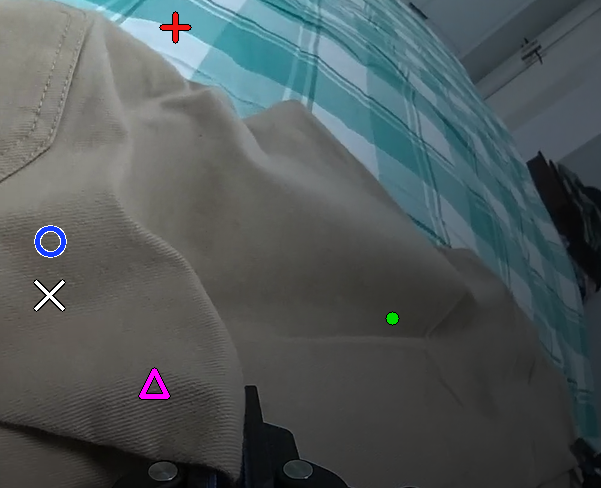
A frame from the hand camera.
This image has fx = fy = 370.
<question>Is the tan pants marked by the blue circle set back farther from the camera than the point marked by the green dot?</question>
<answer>Nope</answer>
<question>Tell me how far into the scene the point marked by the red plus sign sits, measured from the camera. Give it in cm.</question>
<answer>26.3 centimetres</answer>
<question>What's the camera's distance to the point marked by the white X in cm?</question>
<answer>10.3 centimetres</answer>
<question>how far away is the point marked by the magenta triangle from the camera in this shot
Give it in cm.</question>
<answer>9.9 centimetres</answer>
